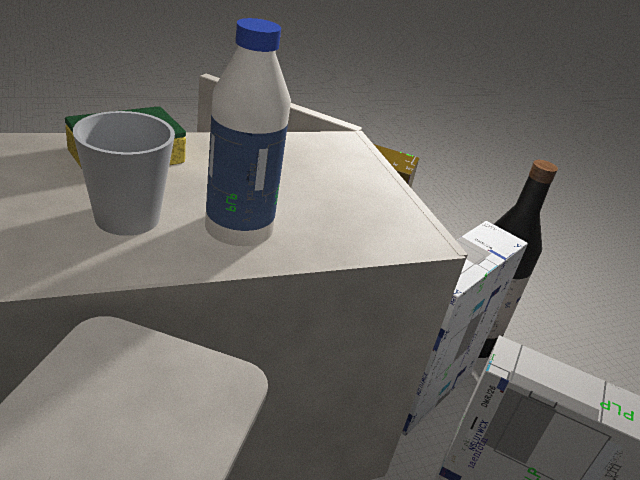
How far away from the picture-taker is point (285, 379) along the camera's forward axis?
1.724ft

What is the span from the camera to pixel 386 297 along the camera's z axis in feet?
1.661

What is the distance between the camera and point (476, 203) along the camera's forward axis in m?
1.266

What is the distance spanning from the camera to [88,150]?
41.2 centimetres

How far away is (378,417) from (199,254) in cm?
27.7

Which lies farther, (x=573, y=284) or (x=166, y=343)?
(x=573, y=284)

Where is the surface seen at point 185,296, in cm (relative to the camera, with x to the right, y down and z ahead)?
(-9.7, 4.1, 43.2)

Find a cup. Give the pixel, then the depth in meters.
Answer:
(124, 175), 0.422 meters

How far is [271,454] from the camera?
587 millimetres

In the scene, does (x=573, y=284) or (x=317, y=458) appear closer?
(x=317, y=458)

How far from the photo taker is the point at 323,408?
570 millimetres

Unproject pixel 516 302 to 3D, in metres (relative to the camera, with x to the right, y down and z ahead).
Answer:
(0.273, 0.087, 0.828)

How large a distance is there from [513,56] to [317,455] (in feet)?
6.688

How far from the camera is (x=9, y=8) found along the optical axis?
5.945 feet

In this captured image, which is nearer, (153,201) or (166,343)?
(166,343)

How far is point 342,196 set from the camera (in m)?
0.563

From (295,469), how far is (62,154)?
0.386 metres

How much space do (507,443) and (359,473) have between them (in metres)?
0.187
